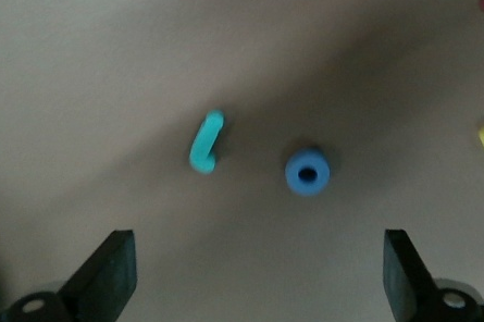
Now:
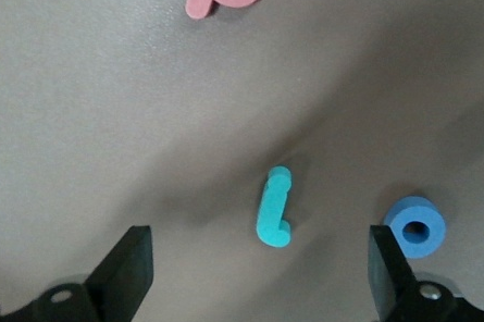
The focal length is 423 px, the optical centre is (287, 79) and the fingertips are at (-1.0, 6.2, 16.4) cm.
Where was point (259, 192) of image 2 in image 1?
[197, 127]
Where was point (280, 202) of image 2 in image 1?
[211, 138]
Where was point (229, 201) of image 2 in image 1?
[172, 131]
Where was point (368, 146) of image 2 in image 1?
[285, 106]
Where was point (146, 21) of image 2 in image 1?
out of view
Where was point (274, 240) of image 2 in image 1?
[201, 167]
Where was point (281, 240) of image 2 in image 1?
[206, 168]
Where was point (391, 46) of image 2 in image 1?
[314, 35]
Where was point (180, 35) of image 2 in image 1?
out of view
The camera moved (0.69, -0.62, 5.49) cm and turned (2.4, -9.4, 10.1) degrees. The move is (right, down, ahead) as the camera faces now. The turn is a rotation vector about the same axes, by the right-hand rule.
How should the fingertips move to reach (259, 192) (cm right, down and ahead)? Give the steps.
In image 1: (197, 127)
Lens distortion: small
With the camera's turn undone = (197, 127) rotated by (-2.4, 9.4, -10.1) degrees = (278, 153)
Parallax in y = 153 − 192 = -39 px
Pixels from centre = 153 − 79 = 74 px
Depth = (focal length × move down − pixels from centre × move ahead) / parallax = (423 × (-0.62) − 74 × 5.49) / (-39) = (-262.26 − 406.26) / (-39) = -668.52 / (-39) = 17.1 cm
Right of the camera = (x − centre x) × depth / focal length = (259 − 287) × 17.1 / 423 = -1.1 cm
Down from the camera = (y − centre y) × depth / focal length = (192 − 79) × 17.1 / 423 = 4.6 cm
From the fingertips = (right, down, depth) − fingertips = (-1.1, 4.6, 17.1) − (-1.0, 6.2, 16.4) = (-0.1, -1.6, 0.7) cm
Would the fingertips close on that exact spot? maybe
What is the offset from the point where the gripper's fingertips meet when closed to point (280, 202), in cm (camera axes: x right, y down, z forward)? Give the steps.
In image 1: (211, 138)
Lens distortion: small
With the camera's turn undone = (211, 138) rotated by (-2.4, 9.4, -10.1) degrees = (294, 161)
Parallax in y = 161 − 202 = -41 px
Pixels from centre = 161 − 79 = 82 px
Depth = (focal length × move down − pixels from centre × move ahead) / parallax = (423 × (-0.62) − 82 × 5.49) / (-41) = (-262.26 − 450.18) / (-41) = -712.44 / (-41) = 17.4 cm
Right of the camera = (x − centre x) × depth / focal length = (280 − 287) × 17.4 / 423 = -0.3 cm
Down from the camera = (y − centre y) × depth / focal length = (202 − 79) × 17.4 / 423 = 5.1 cm
From the fingertips = (right, down, depth) − fingertips = (-0.3, 5.1, 17.4) − (-1.0, 6.2, 16.4) = (0.7, -1.1, 1.0) cm
Would the fingertips close on that exact spot? maybe
